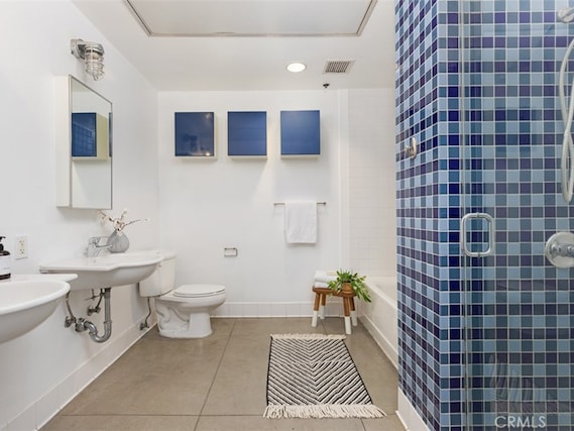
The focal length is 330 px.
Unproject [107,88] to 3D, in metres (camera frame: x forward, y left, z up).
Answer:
(2.27, 1.27, 0.90)

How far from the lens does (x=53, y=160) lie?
1.73m

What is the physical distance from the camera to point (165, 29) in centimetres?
215

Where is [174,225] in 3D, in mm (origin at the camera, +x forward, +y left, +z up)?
(3333, 1169, -104)

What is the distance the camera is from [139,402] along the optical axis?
1803 mm

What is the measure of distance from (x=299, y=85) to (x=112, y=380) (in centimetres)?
286

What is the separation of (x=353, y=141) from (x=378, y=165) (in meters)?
0.35

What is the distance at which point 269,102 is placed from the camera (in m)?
3.34

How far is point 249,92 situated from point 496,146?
2.58 m

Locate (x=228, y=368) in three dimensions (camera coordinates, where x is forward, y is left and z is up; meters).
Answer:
(2.22, 0.40, -1.05)

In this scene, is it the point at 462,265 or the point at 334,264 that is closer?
the point at 462,265

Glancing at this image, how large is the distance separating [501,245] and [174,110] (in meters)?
3.09

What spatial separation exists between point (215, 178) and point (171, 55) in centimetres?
121

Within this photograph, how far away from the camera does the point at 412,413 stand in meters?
1.55

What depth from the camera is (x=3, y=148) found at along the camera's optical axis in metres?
1.40

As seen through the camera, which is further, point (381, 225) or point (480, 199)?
point (381, 225)

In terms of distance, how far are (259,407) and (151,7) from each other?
238 centimetres

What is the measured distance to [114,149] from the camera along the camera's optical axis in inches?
94.2

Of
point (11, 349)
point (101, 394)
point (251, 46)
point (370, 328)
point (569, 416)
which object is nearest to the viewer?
point (569, 416)

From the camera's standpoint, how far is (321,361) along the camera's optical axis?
232cm

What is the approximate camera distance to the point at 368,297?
2.95 meters

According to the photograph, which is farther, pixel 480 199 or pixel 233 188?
pixel 233 188

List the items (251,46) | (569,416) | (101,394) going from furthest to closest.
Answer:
(251,46), (101,394), (569,416)
